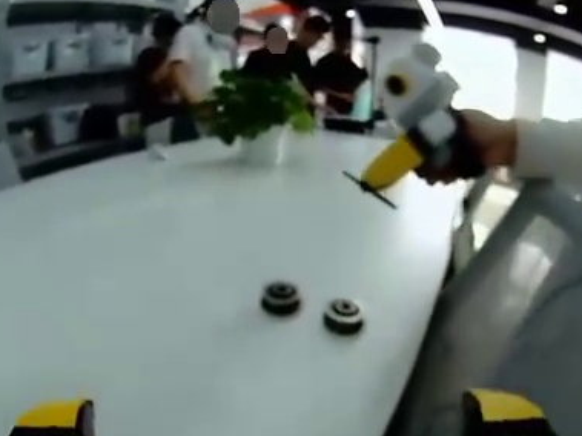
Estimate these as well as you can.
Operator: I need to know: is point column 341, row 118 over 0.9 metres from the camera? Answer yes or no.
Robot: Yes
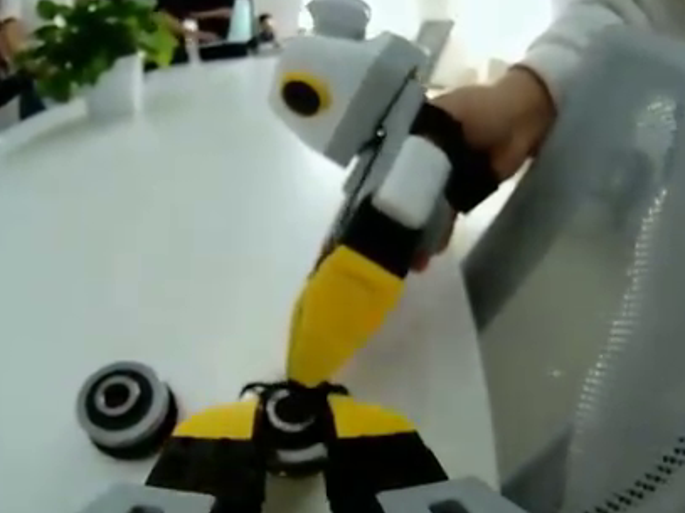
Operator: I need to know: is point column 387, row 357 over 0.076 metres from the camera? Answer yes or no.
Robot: Yes
